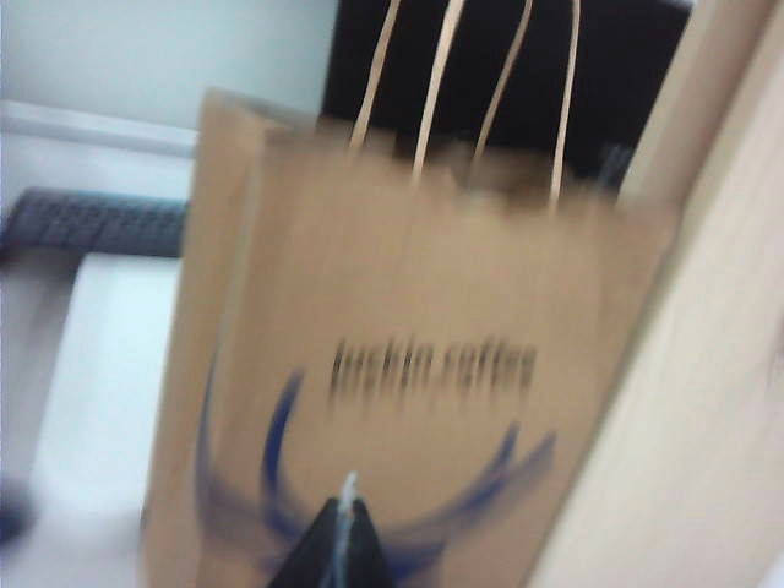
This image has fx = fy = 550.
Q: In this wrist-cam shot, is the brown paper bag @ 420,336 on the left or the right side of the fingers?
A: right
Q: how far in front of the tool tip is the brown paper bag @ 420,336, along the approach
A: 5.4 inches
